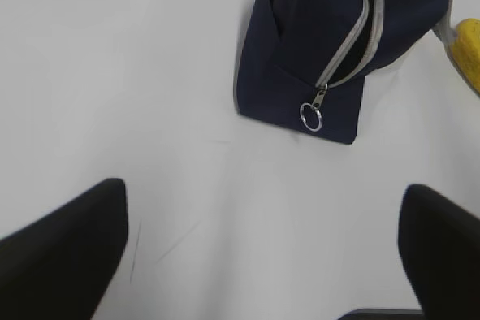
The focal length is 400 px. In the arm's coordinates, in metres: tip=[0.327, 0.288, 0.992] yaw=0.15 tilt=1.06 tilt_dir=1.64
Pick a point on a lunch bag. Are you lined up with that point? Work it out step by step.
Lunch bag: pixel (341, 23)
Going straight down, the gripper lands: below the picture
Gap right in the picture ~ 0.075 m
Gap up in the picture ~ 0.214 m
Picture right, in the arm's axes = (cos(yaw), sin(yaw)) = (cos(0.15), sin(0.15)) = (0.989, 0.149)
Picture up, in the arm's axes = (-sin(yaw), cos(yaw)) = (-0.149, 0.989)
Move = gap right * picture right + gap up * picture up = 0.075 * (0.989, 0.149) + 0.214 * (-0.149, 0.989) = (0.042, 0.223) m
Target = tip + move = (0.327, 0.288) + (0.042, 0.223) = (0.369, 0.511) m
Length of the move = sqrt(0.042**2 + 0.223**2) = 0.227 m
Lined up (within 0.02 m)? 0.227 >= 0.02, so no
